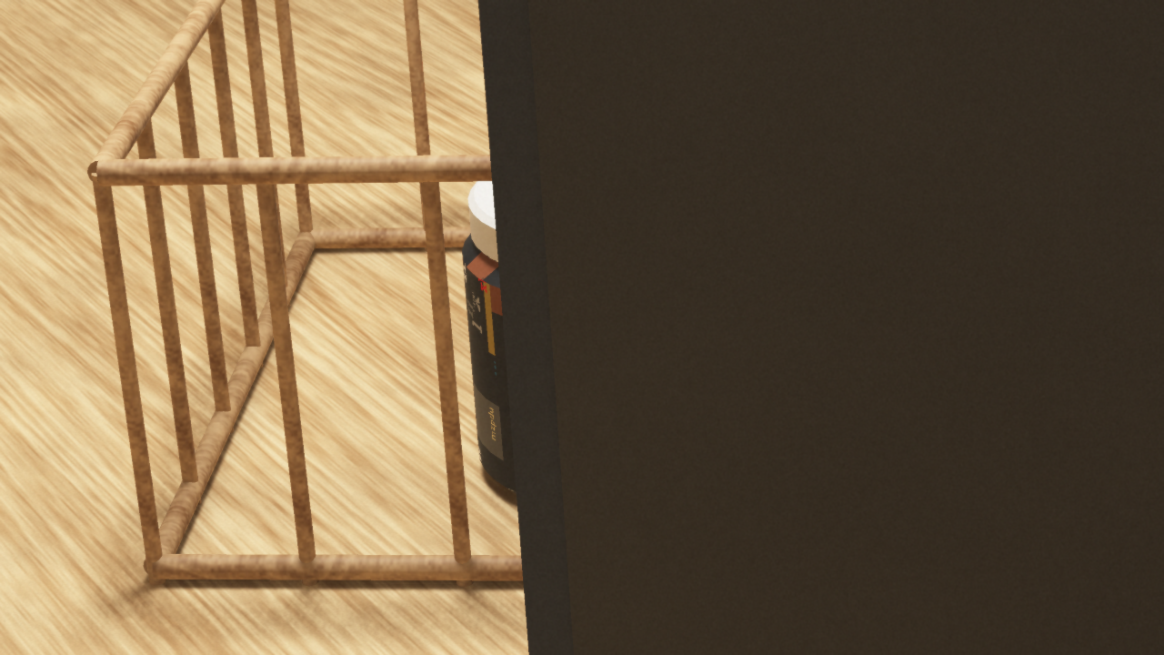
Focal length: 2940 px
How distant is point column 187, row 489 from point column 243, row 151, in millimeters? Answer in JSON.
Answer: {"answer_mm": 313}
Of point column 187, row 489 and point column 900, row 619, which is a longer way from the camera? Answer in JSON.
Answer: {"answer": "point column 187, row 489"}
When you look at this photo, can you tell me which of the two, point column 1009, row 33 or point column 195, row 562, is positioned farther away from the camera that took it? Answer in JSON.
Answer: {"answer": "point column 195, row 562"}
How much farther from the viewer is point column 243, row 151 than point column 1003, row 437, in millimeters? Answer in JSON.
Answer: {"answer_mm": 724}
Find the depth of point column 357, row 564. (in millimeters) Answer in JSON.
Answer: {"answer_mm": 905}
